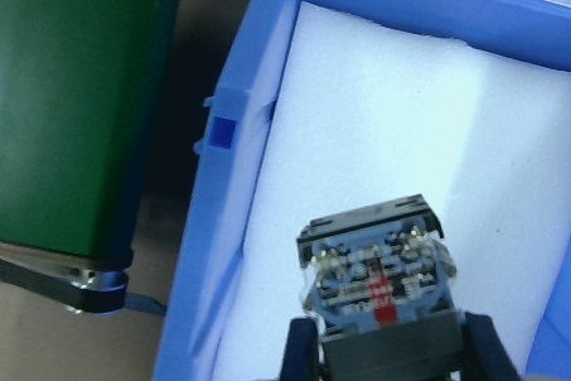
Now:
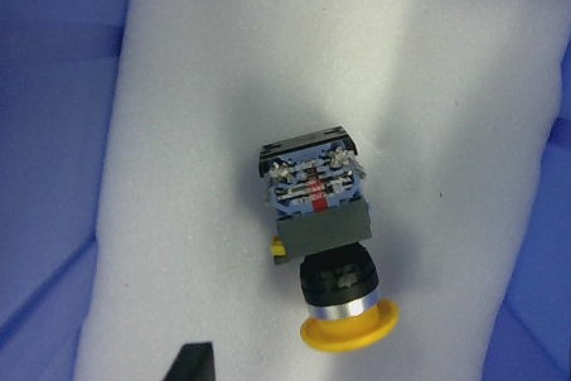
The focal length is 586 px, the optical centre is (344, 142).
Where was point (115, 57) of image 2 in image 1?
[269, 123]
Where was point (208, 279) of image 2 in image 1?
hidden
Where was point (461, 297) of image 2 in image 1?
[511, 310]
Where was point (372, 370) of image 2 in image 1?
hidden
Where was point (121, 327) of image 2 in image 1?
[257, 318]
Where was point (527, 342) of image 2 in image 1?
[562, 345]
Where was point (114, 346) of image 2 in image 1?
[250, 332]
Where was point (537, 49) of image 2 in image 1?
out of view
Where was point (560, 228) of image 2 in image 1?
out of view
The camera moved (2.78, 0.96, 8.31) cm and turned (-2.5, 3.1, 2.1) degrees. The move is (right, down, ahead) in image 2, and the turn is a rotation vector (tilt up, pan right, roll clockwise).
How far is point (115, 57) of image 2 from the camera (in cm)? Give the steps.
Match in image 1: (269, 123)
Lens distortion: small
With the camera's turn undone = (269, 123) rotated by (2.5, -3.1, -2.1) degrees = (235, 100)
Shift in x = 235 − 115 = 120 px
Pixels from centre = 235 − 344 = -109 px
Depth = (focal length × move right − pixels from centre × move ahead) / shift = (586 × 2.78 − (-109) × 8.31) / 120 = (1629.08 − (-905.79)) / 120 = 2534.87 / 120 = 21.1 cm
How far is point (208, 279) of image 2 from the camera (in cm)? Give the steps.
Match in image 1: hidden, so can't triangulate
Depth by eye ≈ 23.2 cm
